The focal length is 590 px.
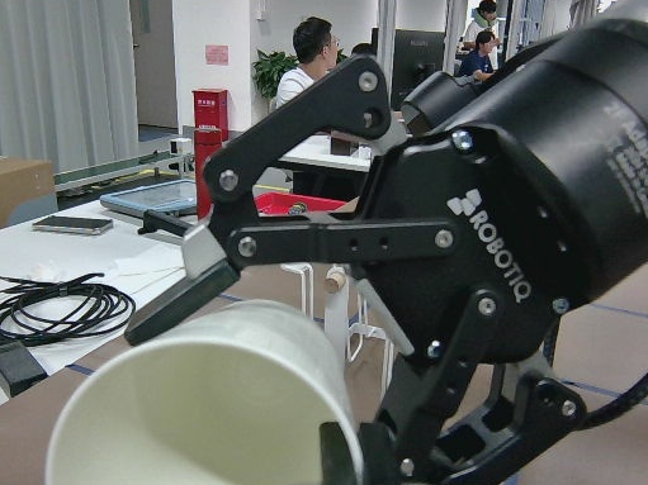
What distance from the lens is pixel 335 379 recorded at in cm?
17.3

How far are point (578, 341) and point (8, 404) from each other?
66.7cm

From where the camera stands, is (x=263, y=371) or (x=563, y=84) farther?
(x=263, y=371)

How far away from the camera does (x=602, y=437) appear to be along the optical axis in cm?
57.5

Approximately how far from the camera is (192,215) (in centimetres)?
140.4

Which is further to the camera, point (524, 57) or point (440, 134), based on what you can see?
point (524, 57)

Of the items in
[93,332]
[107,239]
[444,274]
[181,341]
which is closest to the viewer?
[181,341]

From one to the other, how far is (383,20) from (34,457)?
1.109m

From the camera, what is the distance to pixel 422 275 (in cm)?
17.8

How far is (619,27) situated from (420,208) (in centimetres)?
7.9

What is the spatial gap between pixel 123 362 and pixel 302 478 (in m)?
0.077

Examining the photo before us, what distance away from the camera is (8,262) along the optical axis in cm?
112.3

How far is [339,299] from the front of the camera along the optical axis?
488 mm

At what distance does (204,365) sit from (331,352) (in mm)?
47

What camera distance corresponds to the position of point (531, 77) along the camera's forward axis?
0.177m

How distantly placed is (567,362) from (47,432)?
1.884 feet

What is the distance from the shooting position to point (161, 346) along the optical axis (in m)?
0.160

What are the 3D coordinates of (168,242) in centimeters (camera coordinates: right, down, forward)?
(-33.5, 0.0, 126.0)

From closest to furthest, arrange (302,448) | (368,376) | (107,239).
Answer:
(302,448) → (368,376) → (107,239)

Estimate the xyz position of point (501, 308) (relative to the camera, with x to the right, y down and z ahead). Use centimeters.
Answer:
(5.4, 2.0, 17.8)

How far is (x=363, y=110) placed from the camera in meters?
0.170

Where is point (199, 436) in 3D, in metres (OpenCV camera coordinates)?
(-0.044, 0.069, 0.209)

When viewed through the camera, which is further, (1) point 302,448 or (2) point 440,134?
(1) point 302,448
